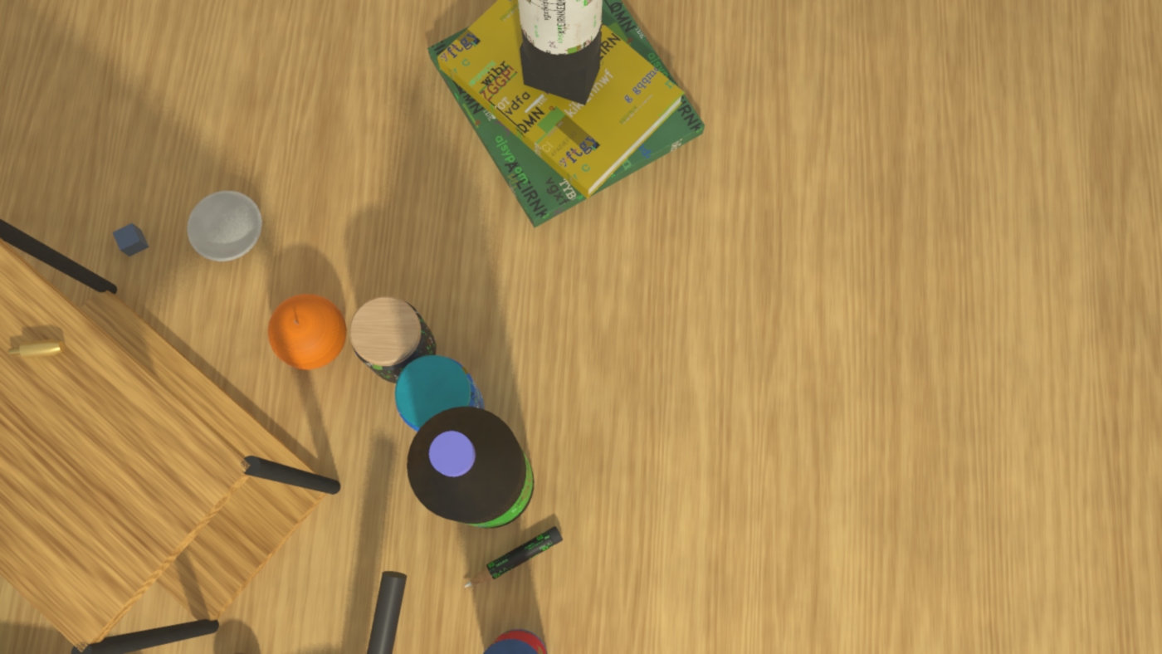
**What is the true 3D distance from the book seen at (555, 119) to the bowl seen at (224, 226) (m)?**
0.369

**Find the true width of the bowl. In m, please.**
0.077

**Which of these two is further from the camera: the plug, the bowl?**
bowl

